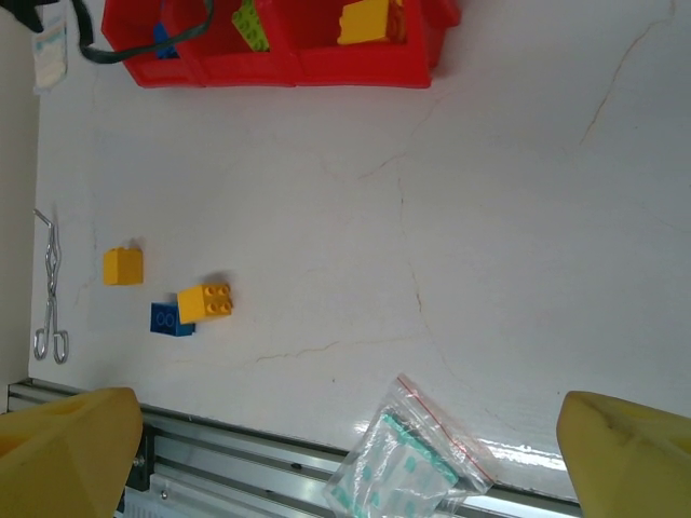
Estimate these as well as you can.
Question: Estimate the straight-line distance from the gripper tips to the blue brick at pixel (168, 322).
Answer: approximately 389 millimetres

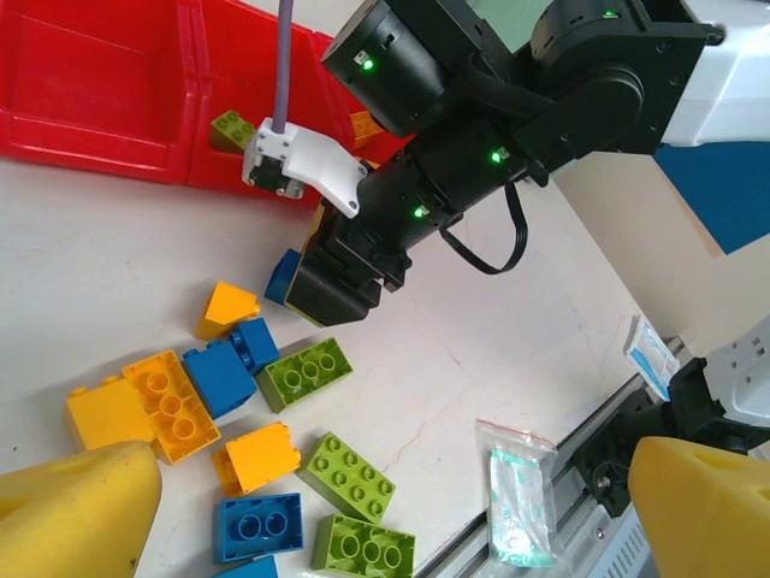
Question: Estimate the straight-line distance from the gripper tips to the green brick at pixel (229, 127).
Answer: approximately 388 millimetres

